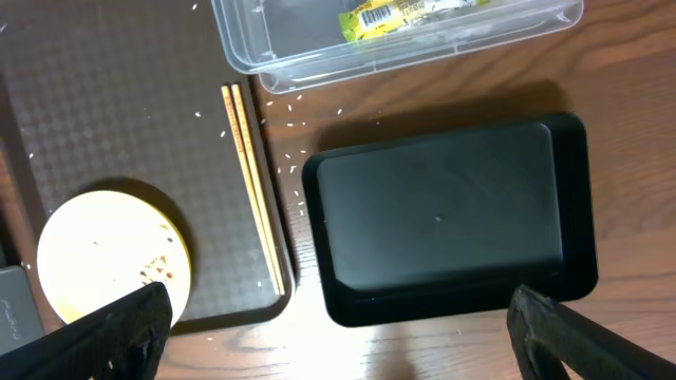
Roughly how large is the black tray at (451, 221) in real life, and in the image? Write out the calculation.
Actual span ~ 27.5 cm
Opposite edges: (316, 246), (591, 203)
Span in the image = sqrt((591 - 316)**2 + (246 - 203)**2) = 278 px
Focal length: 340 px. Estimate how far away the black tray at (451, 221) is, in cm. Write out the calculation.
Distance from the camera = focal length * actual span / span in the image = 340 * 27.5 / 278 = 33.6 cm
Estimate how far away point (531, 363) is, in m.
0.084
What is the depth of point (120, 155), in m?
0.391
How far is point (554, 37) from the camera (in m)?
0.340
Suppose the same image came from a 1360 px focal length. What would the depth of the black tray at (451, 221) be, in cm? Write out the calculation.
Distance from the camera = focal length * actual span / span in the image = 1360 * 27.5 / 278 = 134.5 cm
